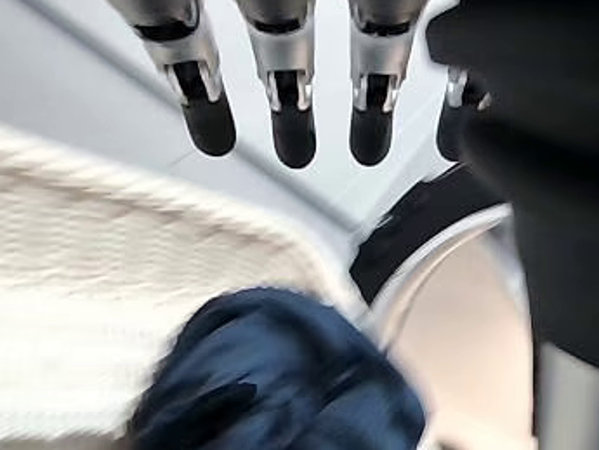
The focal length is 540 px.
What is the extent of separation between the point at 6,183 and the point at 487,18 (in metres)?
0.238

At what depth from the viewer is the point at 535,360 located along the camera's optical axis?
3.10 inches

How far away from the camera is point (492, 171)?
6.5 cm

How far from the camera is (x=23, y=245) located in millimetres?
266

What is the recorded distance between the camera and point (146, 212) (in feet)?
0.949

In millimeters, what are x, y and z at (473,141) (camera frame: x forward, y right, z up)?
(68, 21, 10)

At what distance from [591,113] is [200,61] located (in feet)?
0.380

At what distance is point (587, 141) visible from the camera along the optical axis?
57 millimetres

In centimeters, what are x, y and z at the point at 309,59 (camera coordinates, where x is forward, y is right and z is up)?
(16.8, 0.3, 4.7)

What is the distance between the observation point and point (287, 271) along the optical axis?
0.353 metres

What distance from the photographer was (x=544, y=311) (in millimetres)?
71

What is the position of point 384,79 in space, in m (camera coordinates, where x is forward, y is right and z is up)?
(0.167, 0.025, 0.042)

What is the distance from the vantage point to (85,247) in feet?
0.931

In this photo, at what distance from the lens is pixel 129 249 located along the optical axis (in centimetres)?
29.7
